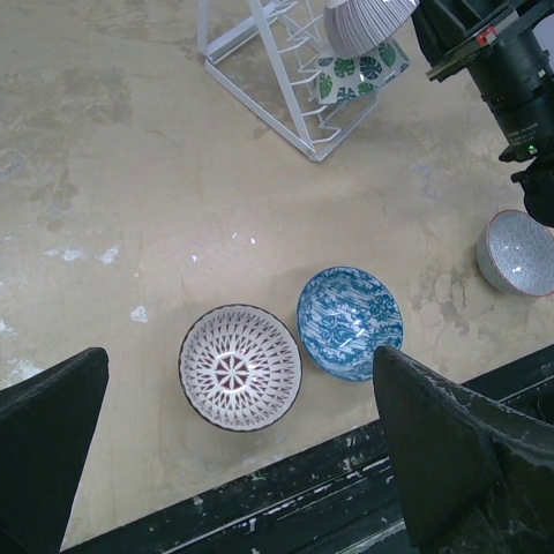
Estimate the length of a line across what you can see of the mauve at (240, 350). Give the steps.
Physical size ≈ 11.5 cm
Edge pixels: (240, 304), (240, 432)
Apparent size = 432 - 304 = 128 px
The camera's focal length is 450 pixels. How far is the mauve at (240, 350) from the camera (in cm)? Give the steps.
Depth = focal length · physical size / apparent size = 450 · 11.5 / 128 = 40.4 cm
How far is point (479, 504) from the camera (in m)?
0.077
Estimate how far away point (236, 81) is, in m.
0.584
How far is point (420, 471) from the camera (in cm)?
10.5
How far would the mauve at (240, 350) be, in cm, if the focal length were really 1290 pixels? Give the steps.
Depth = focal length · physical size / apparent size = 1290 · 11.5 / 128 = 115.9 cm
